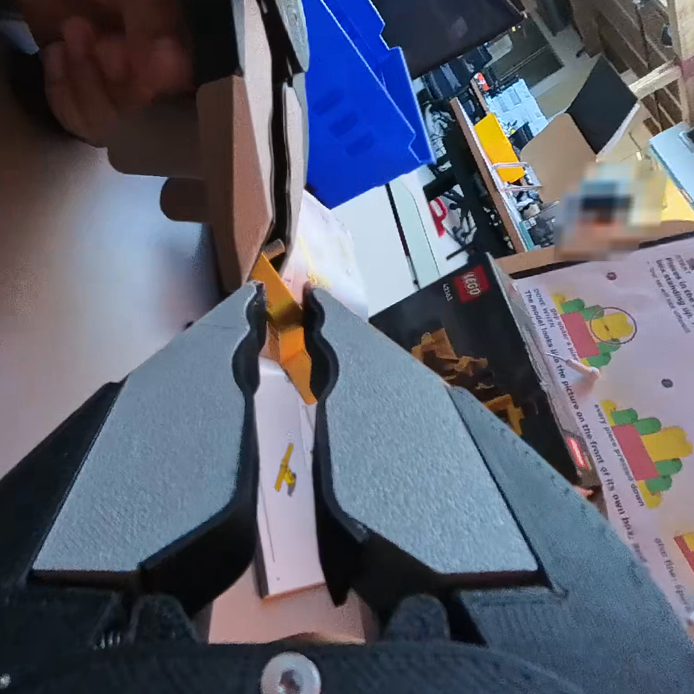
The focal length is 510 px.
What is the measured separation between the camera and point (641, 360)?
1.249 feet

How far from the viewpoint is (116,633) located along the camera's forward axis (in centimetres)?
5.8

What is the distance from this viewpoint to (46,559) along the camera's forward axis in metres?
0.061

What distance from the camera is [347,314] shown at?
0.119 m

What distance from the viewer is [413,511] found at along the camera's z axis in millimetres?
74

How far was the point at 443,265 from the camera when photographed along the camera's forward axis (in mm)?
768

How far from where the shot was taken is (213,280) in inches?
11.06

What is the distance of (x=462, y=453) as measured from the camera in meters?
0.084

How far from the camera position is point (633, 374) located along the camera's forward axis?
0.378m
